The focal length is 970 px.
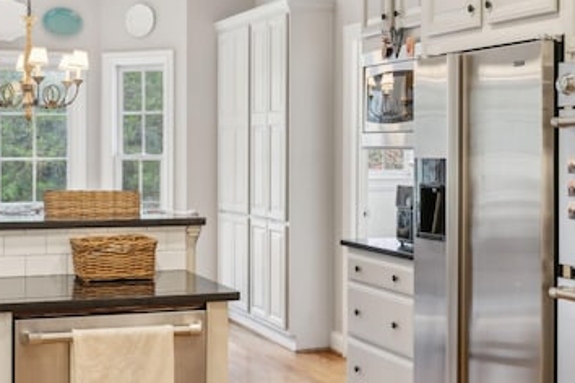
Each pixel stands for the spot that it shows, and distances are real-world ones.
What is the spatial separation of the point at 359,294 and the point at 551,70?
1.75 m

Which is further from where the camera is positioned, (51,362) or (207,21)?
(207,21)

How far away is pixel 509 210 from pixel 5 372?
1.82 metres

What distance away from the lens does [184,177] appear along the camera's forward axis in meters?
7.48

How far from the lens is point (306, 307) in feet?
20.6

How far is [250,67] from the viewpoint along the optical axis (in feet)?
22.2

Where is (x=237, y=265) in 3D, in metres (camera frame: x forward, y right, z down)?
(7.01, -0.36, 0.53)

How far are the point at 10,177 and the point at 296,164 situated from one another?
108 inches

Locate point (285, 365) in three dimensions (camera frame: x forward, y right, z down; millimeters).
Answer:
(5865, -16, 1050)

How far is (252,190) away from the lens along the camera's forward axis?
6.77 m

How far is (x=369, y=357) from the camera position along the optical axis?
15.3 ft

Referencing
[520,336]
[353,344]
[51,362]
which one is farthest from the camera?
[353,344]

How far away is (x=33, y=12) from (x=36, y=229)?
484 centimetres

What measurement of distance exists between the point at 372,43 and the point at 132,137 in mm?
3367

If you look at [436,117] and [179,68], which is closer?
[436,117]

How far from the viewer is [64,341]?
2.85m

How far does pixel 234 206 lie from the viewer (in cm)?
708

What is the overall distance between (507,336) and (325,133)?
2.94 meters

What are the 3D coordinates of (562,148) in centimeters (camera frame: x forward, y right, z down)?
(325, 92, -14)

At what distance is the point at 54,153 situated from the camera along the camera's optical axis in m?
7.83

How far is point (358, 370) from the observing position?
4.77m

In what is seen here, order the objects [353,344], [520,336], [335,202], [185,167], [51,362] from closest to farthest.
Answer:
[51,362], [520,336], [353,344], [335,202], [185,167]

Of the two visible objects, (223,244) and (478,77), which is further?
(223,244)
